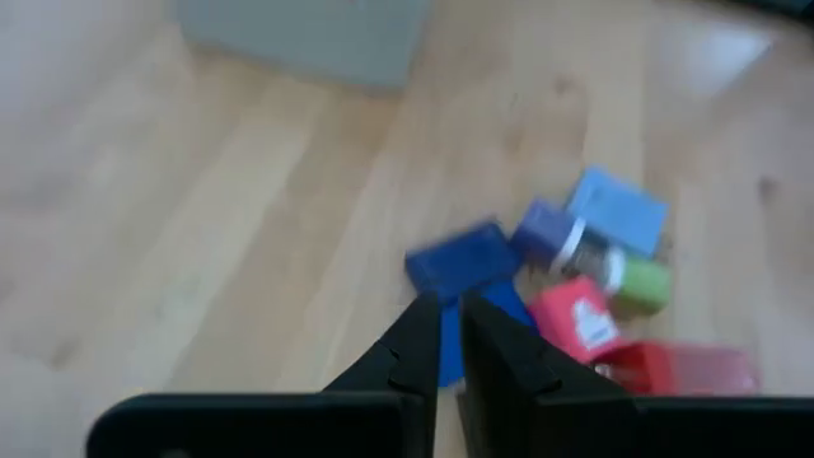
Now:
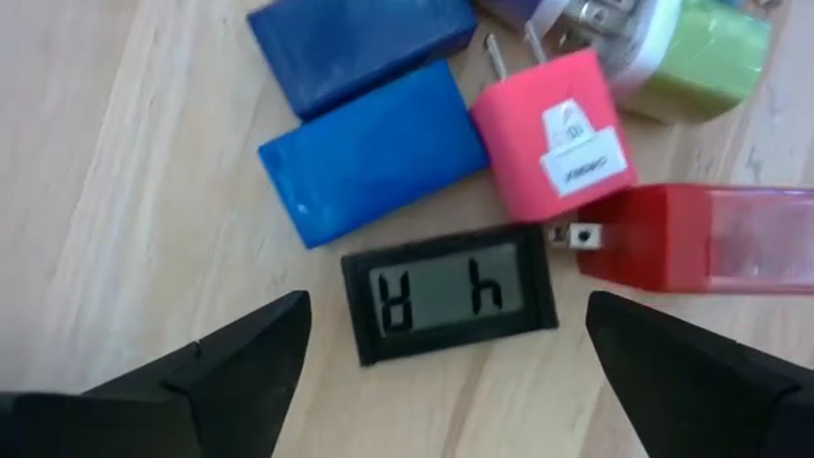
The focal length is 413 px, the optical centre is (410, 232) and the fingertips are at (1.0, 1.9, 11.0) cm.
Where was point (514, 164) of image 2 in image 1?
[560, 332]
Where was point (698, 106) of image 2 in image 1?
[645, 308]
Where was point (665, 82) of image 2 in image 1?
[626, 294]
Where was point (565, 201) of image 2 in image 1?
[591, 352]
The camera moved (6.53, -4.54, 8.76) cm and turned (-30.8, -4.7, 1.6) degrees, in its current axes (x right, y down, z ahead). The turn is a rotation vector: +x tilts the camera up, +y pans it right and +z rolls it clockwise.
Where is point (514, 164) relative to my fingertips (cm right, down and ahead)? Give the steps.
Match in image 1: (560, 332)
Lens distortion: small
With the camera's turn undone = (560, 332) rotated by (30.8, 4.7, -1.6) degrees = (603, 99)
Parallax in x = 603 − 514 = 89 px
Pixels from centre = 603 − 410 = 193 px
Depth = (focal length × move right − pixels from centre × move ahead) / parallax = (413 × 6.53 − 193 × 8.76) / 89 = (2696.89 − 1690.68) / 89 = 1006.21 / 89 = 11.3 cm
Right of the camera = (x − centre x) × depth / focal length = (514 − 410) × 11.3 / 413 = 2.8 cm
Down from the camera = (y − centre y) × depth / focal length = (164 − 232) × 11.3 / 413 = -1.9 cm
From the fingertips = (right, down, depth) − fingertips = (2.8, -1.9, 11.3) − (1.0, 1.9, 11.0) = (1.8, -3.8, 0.3) cm
Between the fingers? no
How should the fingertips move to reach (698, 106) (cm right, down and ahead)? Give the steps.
Match in image 1: (645, 308)
Lens distortion: small
With the camera's turn undone = (645, 308) rotated by (30.8, 4.7, -1.6) degrees = (706, 68)
Parallax in y = 68 − 106 = -38 px
Pixels from centre = 68 − 232 = -164 px
Depth = (focal length × move down − pixels from centre × move ahead) / parallax = (413 × (-4.54) − (-164) × 8.76) / (-38) = (-1875.02 − (-1436.64)) / (-38) = -438.38 / (-38) = 11.5 cm
Right of the camera = (x − centre x) × depth / focal length = (698 − 410) × 11.5 / 413 = 8.0 cm
Down from the camera = (y − centre y) × depth / focal length = (106 − 232) × 11.5 / 413 = -3.5 cm
From the fingertips = (right, down, depth) − fingertips = (8.0, -3.5, 11.5) − (1.0, 1.9, 11.0) = (7.0, -5.4, 0.5) cm
Between the fingers? no
